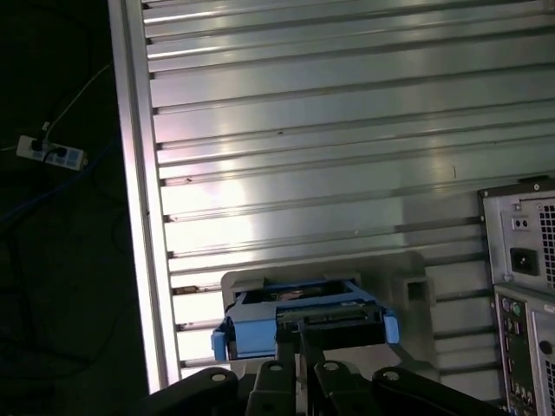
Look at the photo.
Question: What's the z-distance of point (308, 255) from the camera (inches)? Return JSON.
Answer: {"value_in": 14.8}

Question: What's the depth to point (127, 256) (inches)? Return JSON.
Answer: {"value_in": 47.7}

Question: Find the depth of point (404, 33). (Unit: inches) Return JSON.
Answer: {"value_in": 14.8}

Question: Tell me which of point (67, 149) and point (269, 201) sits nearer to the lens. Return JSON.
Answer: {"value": "point (269, 201)"}

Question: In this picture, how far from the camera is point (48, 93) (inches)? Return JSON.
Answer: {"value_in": 48.4}

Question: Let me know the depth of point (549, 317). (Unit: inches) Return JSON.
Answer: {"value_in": 11.4}

